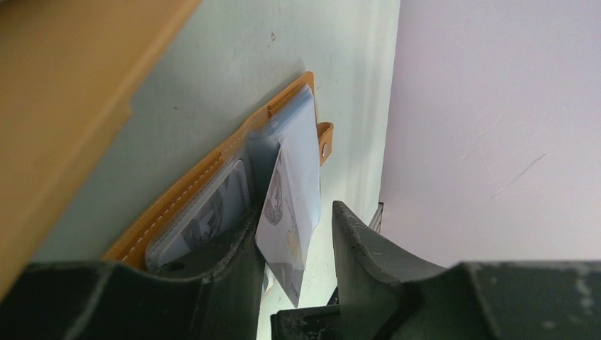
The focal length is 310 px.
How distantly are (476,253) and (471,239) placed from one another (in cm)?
3.5

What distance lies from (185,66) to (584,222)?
2.579 feet

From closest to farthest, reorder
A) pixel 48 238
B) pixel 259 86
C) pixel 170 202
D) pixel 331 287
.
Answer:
pixel 48 238 < pixel 170 202 < pixel 259 86 < pixel 331 287

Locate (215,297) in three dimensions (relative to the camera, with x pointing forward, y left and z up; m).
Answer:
(0.061, 0.018, -0.025)

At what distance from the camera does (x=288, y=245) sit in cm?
14.9

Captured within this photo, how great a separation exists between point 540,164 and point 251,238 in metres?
0.704

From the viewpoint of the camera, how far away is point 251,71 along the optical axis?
135 mm

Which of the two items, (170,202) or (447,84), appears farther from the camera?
(447,84)

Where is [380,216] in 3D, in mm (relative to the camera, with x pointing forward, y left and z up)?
(728, -189, -109)

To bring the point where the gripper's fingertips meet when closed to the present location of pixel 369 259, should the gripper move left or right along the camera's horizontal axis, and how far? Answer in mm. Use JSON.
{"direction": "right", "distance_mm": 19}

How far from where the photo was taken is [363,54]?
344 millimetres

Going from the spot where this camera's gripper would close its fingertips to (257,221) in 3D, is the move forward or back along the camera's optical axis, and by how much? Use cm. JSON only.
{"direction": "back", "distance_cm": 3.2}

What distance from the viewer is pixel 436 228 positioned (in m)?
0.710

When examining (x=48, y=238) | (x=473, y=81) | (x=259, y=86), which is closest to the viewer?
(x=48, y=238)

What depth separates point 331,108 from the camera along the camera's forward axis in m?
0.253

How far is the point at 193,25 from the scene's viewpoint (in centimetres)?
9.9

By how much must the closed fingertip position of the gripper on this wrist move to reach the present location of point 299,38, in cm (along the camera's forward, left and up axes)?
(2.8, 0.0, 9.5)

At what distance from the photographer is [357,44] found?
31.0cm

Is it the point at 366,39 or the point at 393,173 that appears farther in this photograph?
the point at 393,173

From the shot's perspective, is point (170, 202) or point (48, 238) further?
point (170, 202)

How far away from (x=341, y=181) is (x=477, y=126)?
1.517 ft

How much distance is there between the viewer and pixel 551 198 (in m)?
0.607

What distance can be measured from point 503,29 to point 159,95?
698mm

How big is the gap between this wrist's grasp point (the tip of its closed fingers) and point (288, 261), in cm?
2.8

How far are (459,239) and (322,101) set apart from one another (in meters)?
0.617

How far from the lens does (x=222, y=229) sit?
11.3 cm

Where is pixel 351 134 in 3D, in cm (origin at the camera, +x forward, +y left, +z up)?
(33.8, -5.4, 4.1)
